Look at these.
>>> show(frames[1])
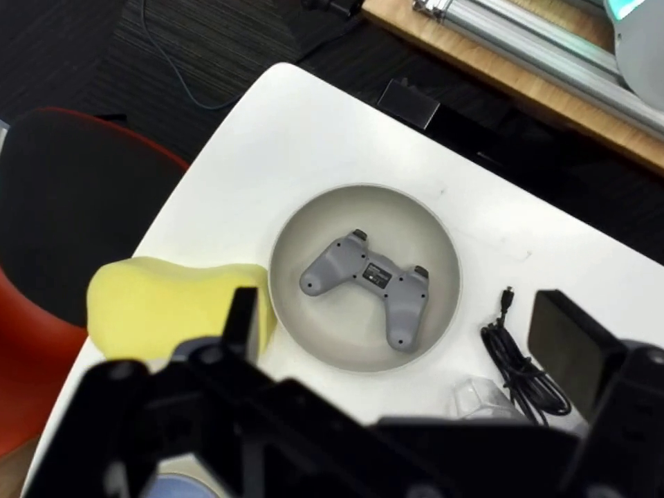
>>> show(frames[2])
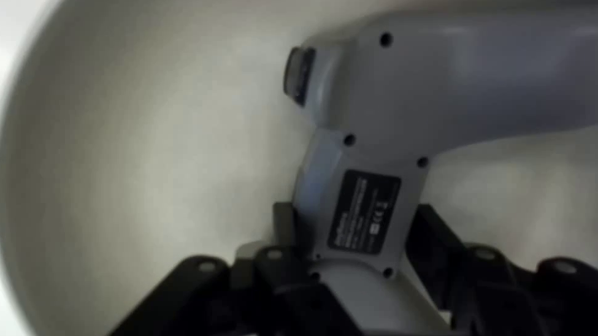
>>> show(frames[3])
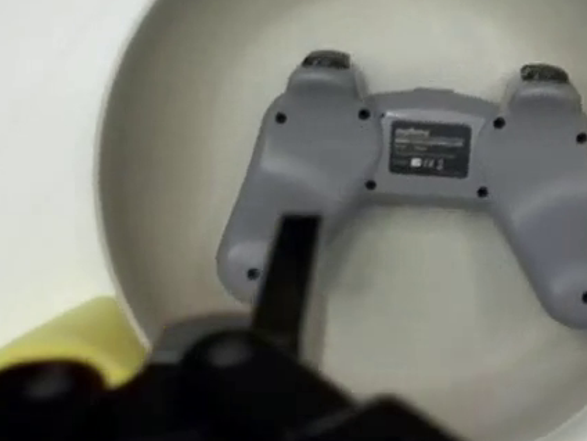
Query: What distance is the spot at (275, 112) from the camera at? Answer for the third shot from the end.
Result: Roughly 62.8 cm
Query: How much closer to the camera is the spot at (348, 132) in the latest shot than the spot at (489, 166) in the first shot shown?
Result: 92.6 cm
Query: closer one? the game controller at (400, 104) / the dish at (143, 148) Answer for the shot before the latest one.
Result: The game controller
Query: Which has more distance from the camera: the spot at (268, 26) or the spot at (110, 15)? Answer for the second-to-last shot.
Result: The spot at (268, 26)
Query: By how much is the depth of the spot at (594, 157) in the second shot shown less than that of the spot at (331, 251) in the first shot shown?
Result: 42.3 cm
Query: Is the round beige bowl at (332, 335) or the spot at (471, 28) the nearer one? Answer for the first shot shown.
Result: The spot at (471, 28)
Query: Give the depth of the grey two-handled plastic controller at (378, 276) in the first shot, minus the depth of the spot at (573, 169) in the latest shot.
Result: 22.9 cm
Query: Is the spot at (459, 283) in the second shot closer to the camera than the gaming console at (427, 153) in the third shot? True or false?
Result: True
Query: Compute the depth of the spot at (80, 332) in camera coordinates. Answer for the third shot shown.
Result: Roughly 40.1 cm
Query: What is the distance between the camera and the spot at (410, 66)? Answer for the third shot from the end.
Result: Roughly 135.6 cm
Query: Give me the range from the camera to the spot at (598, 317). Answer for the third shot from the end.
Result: Roughly 60.5 cm
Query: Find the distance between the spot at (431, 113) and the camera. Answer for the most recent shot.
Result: Roughly 37.7 cm
